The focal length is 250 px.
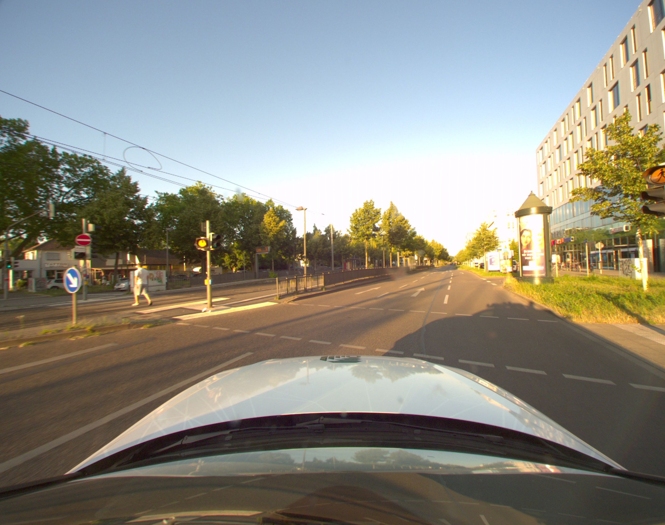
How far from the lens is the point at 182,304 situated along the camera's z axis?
10.3m

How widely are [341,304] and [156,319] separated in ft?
20.2

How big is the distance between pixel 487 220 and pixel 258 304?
3747 centimetres

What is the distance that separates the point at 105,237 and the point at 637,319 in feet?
114

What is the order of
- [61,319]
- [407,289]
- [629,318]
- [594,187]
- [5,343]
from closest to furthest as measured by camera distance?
[5,343], [629,318], [61,319], [594,187], [407,289]

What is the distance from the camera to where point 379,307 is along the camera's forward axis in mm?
9004

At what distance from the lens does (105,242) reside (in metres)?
24.0

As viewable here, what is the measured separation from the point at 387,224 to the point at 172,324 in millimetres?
27779

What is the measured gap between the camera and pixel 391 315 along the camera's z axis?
757 centimetres

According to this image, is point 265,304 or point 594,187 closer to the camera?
point 265,304

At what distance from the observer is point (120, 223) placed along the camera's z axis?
26.6 m

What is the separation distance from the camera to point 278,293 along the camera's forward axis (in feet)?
42.4

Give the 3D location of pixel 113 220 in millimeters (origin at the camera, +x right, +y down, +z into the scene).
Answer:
(-21080, -3794, 23430)

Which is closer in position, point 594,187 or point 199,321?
point 199,321

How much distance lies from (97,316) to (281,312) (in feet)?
19.0

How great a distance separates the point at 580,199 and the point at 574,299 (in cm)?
502

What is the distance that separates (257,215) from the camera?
4356 centimetres

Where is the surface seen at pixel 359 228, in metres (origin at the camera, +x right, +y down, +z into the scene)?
(2.11, -3.01, 23.62)

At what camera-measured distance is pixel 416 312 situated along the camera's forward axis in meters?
8.07

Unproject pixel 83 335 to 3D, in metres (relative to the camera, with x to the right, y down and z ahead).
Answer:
(-5.85, 1.70, 5.74)

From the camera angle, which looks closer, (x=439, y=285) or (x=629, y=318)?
(x=629, y=318)

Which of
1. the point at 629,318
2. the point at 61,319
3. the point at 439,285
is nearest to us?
the point at 629,318

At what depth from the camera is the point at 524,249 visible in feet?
46.6
